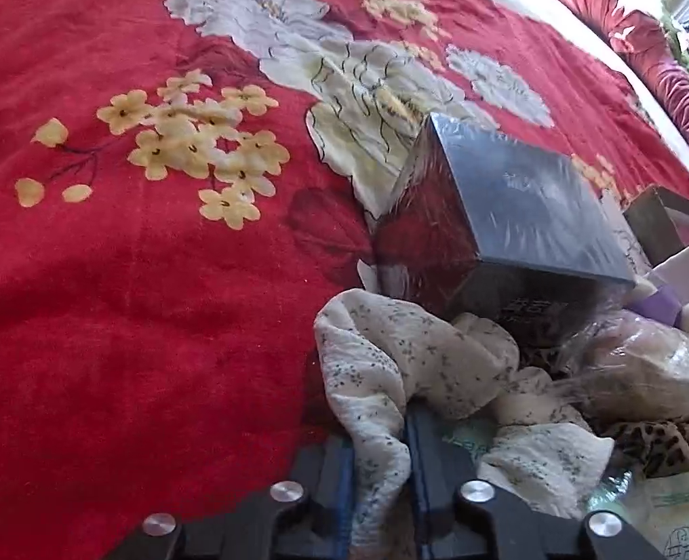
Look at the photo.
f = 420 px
The spot at (344, 257) has a depth from the camera of 172 mm.
The spot at (325, 453) has a depth from the camera of 92 mm.
The spot at (249, 143) has a depth from the camera of 179 mm.
The spot at (513, 83) has a depth from the camera of 335 mm.
The spot at (398, 378) has a depth from the camera of 110 mm.
The spot at (321, 491) has a depth from the camera of 78 mm.
Relative to the camera, the spot at (561, 156) sits at a depth of 162 mm.
The actual distance between the spot at (321, 491) and the spot at (513, 83) is close to 378 mm.
